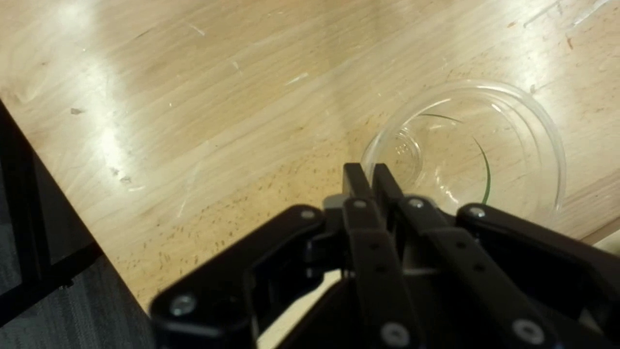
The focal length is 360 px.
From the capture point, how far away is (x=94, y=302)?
1.26 meters

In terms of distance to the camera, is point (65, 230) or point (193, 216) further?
point (65, 230)

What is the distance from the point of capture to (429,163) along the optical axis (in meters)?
0.26

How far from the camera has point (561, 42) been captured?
0.852 ft

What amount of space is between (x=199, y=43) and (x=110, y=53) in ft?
0.22

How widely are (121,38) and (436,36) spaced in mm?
233

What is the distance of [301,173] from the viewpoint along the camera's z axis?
27.0 centimetres

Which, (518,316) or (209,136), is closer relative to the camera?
(518,316)

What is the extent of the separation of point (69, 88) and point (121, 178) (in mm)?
77

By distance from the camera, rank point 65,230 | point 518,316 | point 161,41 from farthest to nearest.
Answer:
point 65,230 → point 161,41 → point 518,316

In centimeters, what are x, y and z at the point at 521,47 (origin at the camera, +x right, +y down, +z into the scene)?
(15.4, -9.4, 26.0)

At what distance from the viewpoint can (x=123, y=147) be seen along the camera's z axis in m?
0.27

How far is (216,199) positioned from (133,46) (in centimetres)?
12.9

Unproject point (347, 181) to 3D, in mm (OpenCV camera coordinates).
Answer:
(16, 2, 156)

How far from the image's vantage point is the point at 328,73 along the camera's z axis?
0.867ft

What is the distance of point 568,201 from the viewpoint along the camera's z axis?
269mm

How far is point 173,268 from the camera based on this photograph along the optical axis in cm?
27.7
